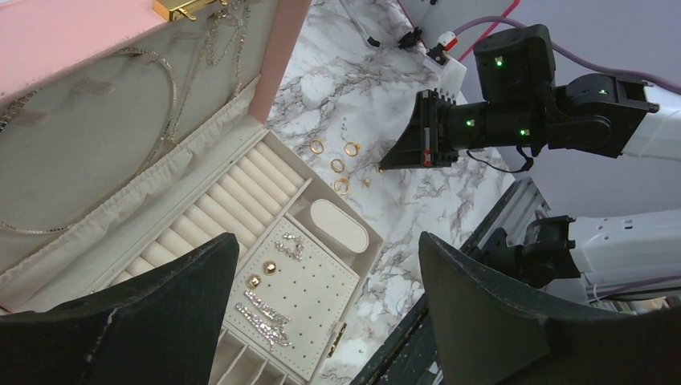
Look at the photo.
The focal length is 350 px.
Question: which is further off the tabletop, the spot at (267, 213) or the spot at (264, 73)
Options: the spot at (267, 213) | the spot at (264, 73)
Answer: the spot at (264, 73)

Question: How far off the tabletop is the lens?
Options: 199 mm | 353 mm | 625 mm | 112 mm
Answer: 353 mm

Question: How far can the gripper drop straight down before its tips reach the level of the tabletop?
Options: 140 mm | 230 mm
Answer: 230 mm

